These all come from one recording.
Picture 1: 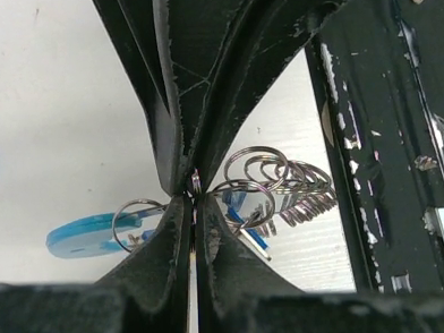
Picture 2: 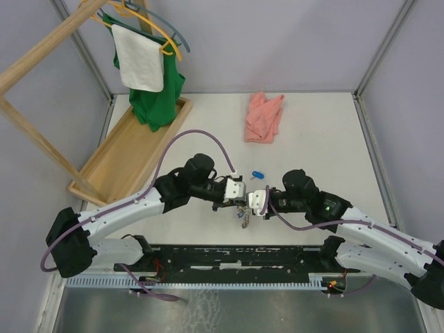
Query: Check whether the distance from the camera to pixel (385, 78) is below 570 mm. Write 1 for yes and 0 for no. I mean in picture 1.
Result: 1
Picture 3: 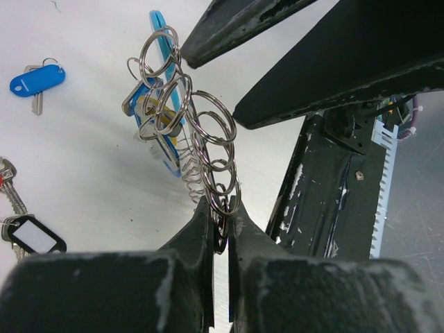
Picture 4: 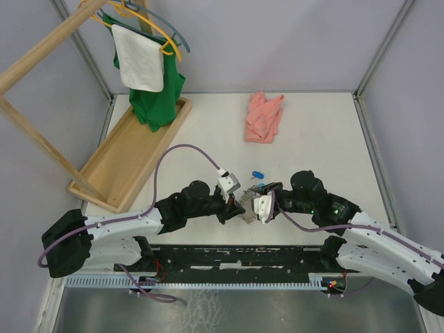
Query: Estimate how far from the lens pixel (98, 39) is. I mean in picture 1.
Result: 341 mm
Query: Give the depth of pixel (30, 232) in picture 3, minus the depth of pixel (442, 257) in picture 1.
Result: -78 mm
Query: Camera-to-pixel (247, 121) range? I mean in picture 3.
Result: 105 mm
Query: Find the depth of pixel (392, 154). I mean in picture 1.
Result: 309 mm
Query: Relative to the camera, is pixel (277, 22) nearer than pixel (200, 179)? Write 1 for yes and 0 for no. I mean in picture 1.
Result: 1
